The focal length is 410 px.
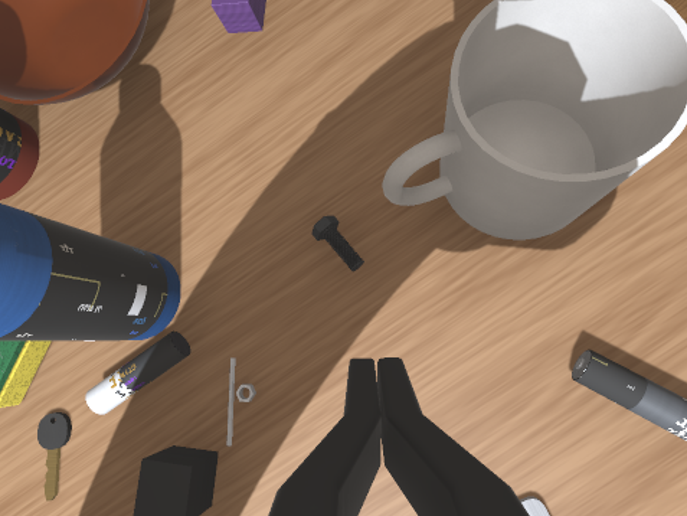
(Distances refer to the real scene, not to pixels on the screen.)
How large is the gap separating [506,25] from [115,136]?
271 millimetres

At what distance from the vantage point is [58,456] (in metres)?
0.263

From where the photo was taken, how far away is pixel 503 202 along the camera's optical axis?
0.624ft

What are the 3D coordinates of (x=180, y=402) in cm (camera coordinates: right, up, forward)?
(-10.2, -9.1, 25.7)

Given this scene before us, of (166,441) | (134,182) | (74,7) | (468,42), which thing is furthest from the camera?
(74,7)

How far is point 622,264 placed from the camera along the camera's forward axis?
0.227 meters

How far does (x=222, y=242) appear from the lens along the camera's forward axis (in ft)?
0.897

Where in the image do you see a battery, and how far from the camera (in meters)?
(137, 372), 0.247 meters

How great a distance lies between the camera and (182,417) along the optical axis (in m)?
0.255

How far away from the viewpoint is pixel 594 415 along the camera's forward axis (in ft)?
0.707

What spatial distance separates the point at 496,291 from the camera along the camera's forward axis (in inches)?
9.30

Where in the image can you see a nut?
[241,395]

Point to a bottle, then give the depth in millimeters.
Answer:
(65,281), 183 millimeters

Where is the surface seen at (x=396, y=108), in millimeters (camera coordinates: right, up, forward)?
(35, 98, 270)

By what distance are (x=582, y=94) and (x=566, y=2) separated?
60 mm

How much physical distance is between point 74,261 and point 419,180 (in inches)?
7.53

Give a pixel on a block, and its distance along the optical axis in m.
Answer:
(176, 486), 0.217 m

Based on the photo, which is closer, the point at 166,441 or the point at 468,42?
the point at 468,42

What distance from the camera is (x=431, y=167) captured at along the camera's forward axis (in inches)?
10.14

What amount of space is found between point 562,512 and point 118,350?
0.277 metres

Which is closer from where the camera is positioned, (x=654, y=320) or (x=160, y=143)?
(x=654, y=320)

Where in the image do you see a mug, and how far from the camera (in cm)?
[555, 105], 24.6 cm

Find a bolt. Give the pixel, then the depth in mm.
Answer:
(336, 241), 247 mm
